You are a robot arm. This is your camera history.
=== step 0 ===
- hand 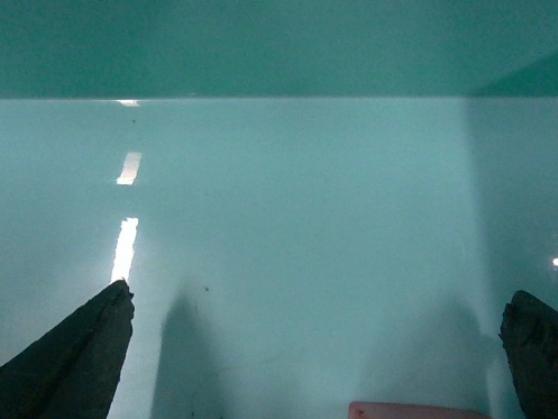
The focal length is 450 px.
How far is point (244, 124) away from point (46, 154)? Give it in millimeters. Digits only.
57

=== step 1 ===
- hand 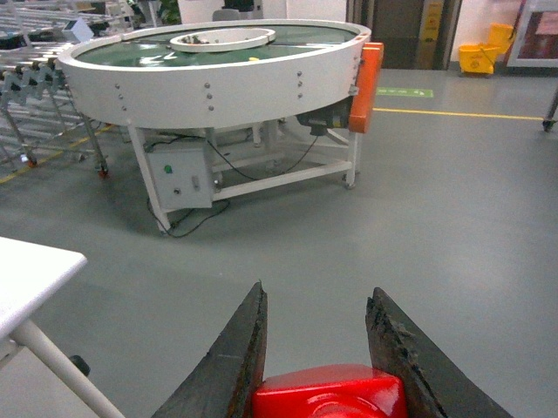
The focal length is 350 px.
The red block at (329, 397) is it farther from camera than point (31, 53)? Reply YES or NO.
NO

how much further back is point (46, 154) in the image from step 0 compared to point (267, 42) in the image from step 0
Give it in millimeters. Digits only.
22

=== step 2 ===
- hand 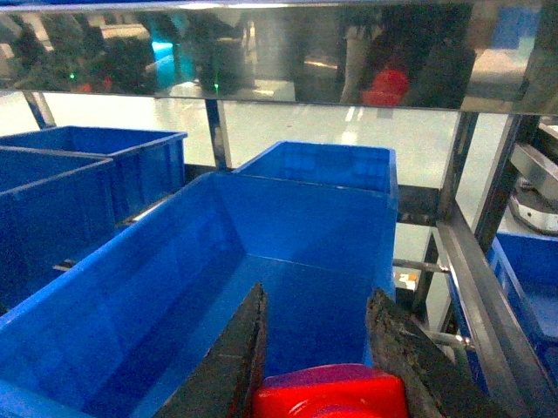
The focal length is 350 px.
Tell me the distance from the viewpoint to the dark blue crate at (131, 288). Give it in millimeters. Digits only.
452

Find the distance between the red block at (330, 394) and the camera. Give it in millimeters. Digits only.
70

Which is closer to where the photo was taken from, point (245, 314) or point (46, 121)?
point (245, 314)

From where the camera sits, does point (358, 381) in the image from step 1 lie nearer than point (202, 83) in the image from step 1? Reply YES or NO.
YES

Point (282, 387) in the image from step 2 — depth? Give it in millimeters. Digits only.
74

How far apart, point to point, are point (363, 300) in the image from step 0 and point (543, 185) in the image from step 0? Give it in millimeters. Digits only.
56

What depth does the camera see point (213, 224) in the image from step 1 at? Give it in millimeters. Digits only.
1919

